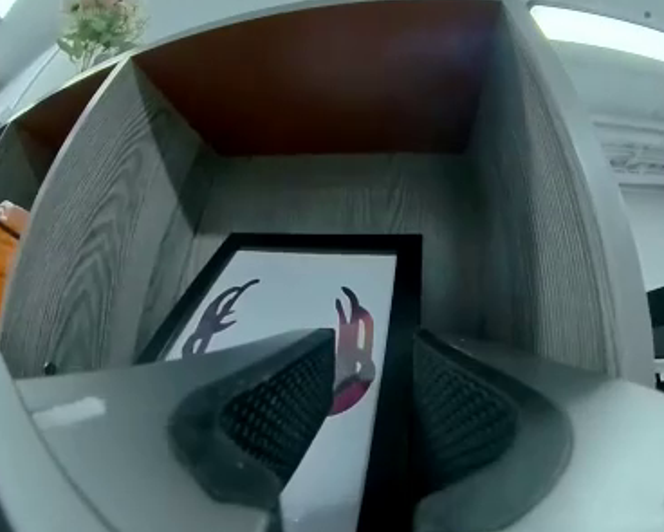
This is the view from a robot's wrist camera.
(1) So how far away from us is the spot at pixel (x=488, y=105) in this picture, in millimetres? Digits only.
Solution: 124
(2) Distance of the spot at pixel (x=161, y=174) from the lens, in millimetres? Digits only.
Solution: 198
(3) Taking 90 mm as the threshold, is the spot at pixel (x=489, y=210) beyond it from the camera?
Solution: yep
(4) the camera and the spot at pixel (x=235, y=76) less than 62 mm apart?
Solution: nope
(5) Give me the depth of the spot at pixel (x=410, y=9). Use millimetres. Digits only.
Solution: 90
(6) How much further away from here is the spot at pixel (x=473, y=282) than the spot at pixel (x=589, y=125), in millimetres? Digits only.
Solution: 120
(7) What distance separates the spot at pixel (x=473, y=282) from the spot at pixel (x=161, y=174), in millimetres? Digits only.
Solution: 251
(8) How far do you reckon the spot at pixel (x=589, y=125) is from the spot at pixel (x=489, y=210), in millimetres? Digits only.
Solution: 93
